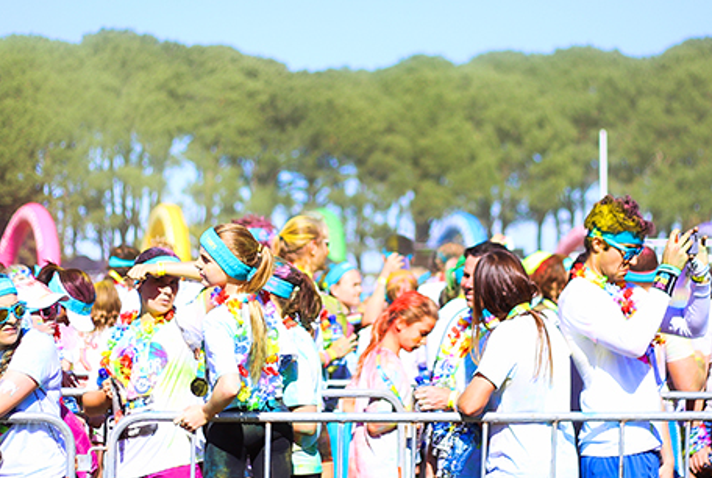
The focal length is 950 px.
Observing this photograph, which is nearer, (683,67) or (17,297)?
(17,297)

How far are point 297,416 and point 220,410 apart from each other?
0.99 ft

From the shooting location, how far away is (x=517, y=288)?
379 centimetres

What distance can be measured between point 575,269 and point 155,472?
1.96 meters

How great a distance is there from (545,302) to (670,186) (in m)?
37.7

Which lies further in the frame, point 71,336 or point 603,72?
point 603,72

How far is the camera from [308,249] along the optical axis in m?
5.57

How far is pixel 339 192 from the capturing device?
4508cm

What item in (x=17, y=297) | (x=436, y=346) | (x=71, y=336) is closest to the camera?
(x=17, y=297)

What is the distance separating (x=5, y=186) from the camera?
37.5 m

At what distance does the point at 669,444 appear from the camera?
445cm

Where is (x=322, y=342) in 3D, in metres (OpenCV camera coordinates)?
(-0.21, 0.65, 5.94)

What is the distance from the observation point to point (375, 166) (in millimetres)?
45503

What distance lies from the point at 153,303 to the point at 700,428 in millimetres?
3257

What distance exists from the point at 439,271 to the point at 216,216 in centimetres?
3198

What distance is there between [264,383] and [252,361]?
5.9 inches

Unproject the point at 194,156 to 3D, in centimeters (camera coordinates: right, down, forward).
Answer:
(-720, -365, 4290)

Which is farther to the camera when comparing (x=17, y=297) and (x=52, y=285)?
(x=52, y=285)

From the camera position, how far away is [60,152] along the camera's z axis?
39088 mm

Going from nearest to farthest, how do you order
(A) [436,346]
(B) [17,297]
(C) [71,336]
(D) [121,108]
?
(B) [17,297], (A) [436,346], (C) [71,336], (D) [121,108]

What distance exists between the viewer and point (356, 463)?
4.94 m

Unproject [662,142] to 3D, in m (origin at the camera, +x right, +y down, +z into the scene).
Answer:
(13.73, -4.30, 42.25)

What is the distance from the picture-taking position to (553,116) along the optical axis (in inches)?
1729
